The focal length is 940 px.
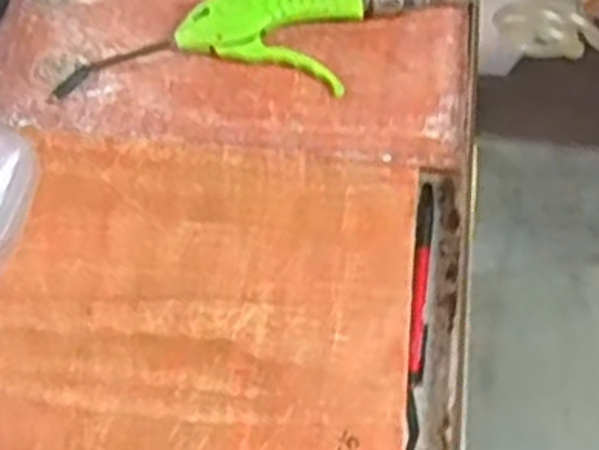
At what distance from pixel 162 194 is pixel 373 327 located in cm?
16.4

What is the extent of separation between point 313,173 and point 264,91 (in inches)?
2.80

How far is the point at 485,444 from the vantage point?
123.3cm

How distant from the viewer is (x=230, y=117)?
64.7 centimetres

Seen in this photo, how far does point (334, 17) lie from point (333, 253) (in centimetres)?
17.0

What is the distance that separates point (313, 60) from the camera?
64.8 centimetres

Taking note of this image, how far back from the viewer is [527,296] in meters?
1.29

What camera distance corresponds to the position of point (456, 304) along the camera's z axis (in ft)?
2.02

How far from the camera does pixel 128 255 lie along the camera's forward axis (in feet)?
2.00

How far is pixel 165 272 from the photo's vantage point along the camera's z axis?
1.995 ft

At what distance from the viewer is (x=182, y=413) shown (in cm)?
57.3

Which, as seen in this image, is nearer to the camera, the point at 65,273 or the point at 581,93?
the point at 65,273

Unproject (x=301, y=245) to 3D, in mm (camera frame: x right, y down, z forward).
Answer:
(1, 14, 610)

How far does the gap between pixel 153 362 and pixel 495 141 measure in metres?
0.87

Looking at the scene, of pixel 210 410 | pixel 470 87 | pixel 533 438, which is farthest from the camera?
pixel 533 438

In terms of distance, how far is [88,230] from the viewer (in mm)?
614

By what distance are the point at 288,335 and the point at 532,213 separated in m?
0.81

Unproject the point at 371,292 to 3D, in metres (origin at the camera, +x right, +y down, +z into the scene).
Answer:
(0.046, 0.043, 0.600)

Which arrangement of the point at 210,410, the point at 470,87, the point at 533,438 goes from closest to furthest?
the point at 210,410
the point at 470,87
the point at 533,438

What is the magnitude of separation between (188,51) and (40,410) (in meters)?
0.26

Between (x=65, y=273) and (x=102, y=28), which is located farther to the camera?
(x=102, y=28)

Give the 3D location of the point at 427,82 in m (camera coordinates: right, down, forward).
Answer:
(0.088, -0.098, 0.652)

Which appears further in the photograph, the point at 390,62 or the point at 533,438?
the point at 533,438
